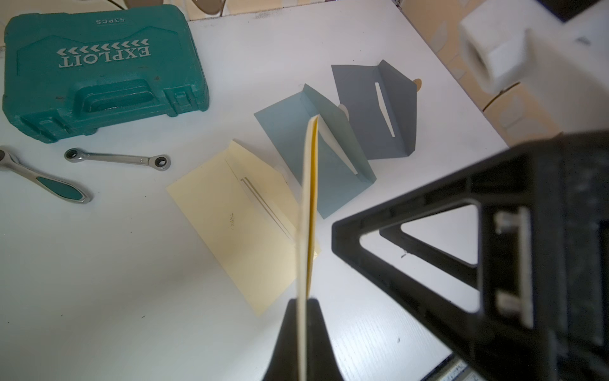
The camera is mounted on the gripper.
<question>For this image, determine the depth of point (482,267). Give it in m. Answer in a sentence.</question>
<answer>The distance from the camera to point (482,267) is 0.070 m.</answer>
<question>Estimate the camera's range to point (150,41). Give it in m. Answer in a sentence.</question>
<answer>The distance between the lens and point (150,41) is 0.337 m.</answer>
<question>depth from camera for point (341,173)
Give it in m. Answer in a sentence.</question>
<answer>The camera is separated from point (341,173) by 0.364 m.</answer>
